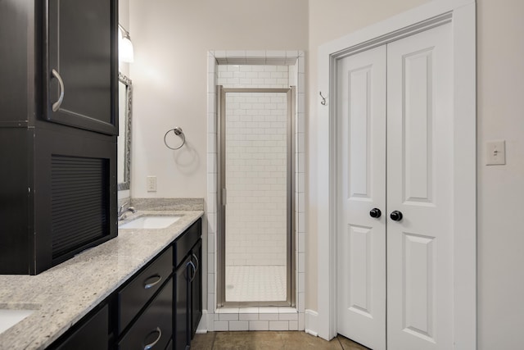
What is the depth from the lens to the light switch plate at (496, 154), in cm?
130.8
